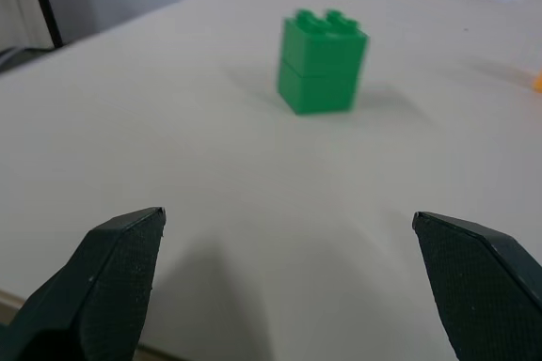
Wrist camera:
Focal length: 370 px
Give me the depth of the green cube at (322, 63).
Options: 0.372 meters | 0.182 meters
0.182 meters
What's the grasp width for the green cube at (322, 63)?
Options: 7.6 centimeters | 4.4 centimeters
4.4 centimeters
